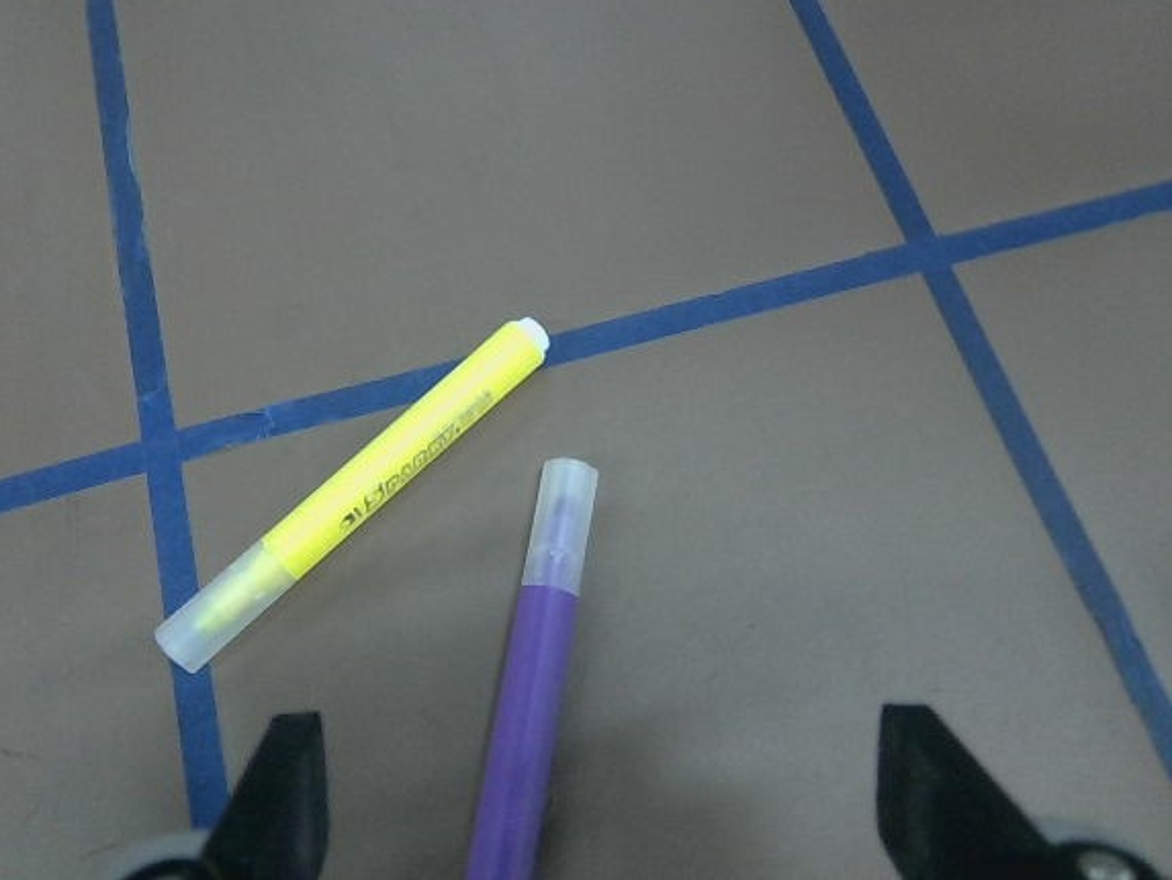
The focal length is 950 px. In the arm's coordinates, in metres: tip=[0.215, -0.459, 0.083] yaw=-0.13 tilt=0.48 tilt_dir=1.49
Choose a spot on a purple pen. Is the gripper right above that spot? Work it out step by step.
Purple pen: at (510, 809)
Where the gripper would land: (583, 741)
Gap right in the picture ~ -0.018 m
Gap up in the picture ~ -0.015 m
Picture right, in the arm's axes = (cos(yaw), sin(yaw)) = (cos(-0.13), sin(-0.13)) = (0.992, -0.130)
Picture up, in the arm's axes = (-sin(yaw), cos(yaw)) = (0.130, 0.992)
Move = gap right * picture right + gap up * picture up = -0.018 * (0.992, -0.130) + (-0.015) * (0.130, 0.992) = (-0.020, -0.013) m
Goal = tip + move = (0.215, -0.459) + (-0.020, -0.013) = (0.195, -0.472) m
Distance to move = sqrt((-0.020)**2 + (-0.013)**2) = 0.024 m
Lined up (within 0.02 m)? 0.024 >= 0.02, so no
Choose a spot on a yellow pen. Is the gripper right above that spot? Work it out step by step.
Yellow pen: at (375, 475)
Where the gripper would land: (583, 741)
Gap right in the picture ~ -0.053 m
Gap up in the picture ~ 0.067 m
Picture right, in the arm's axes = (cos(yaw), sin(yaw)) = (cos(-0.13), sin(-0.13)) = (0.992, -0.130)
Picture up, in the arm's axes = (-sin(yaw), cos(yaw)) = (0.130, 0.992)
Move = gap right * picture right + gap up * picture up = -0.053 * (0.992, -0.130) + 0.067 * (0.130, 0.992) = (-0.044, 0.073) m
Goal = tip + move = (0.215, -0.459) + (-0.044, 0.073) = (0.171, -0.386) m
Distance to move = sqrt((-0.044)**2 + 0.073**2) = 0.085 m
Lined up (within 0.02 m)? 0.085 >= 0.02, so no
